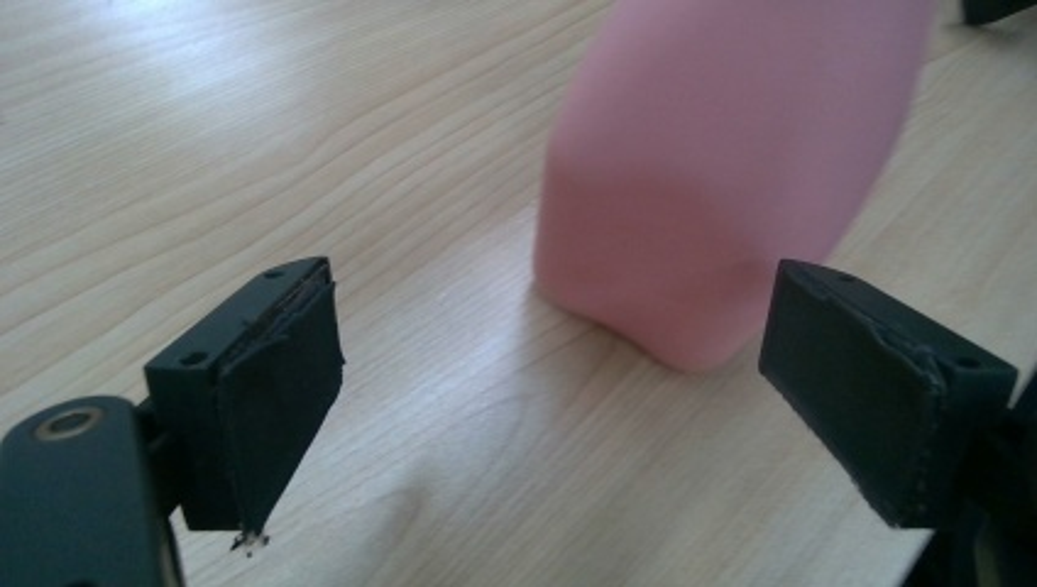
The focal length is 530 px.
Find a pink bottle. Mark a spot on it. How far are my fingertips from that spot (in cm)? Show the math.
Where the fingertips would meet: at (566, 303), depth ≈ 11.2 cm
Pink bottle: at (737, 103), depth ≈ 9.5 cm
Ahead = object depth - fingertip depth = 9.5 - 11.2 = -1.7 cm
Right of the fingertips ≈ 2.9 cm
Down from the fingertips ≈ -3.6 cm
Distance = √(ahead² + right² + down²) = √((-1.7)² + 2.9² + (-3.6)²) = 4.9 cm
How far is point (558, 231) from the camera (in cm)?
13.7
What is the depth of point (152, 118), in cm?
20.4
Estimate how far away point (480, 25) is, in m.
0.245
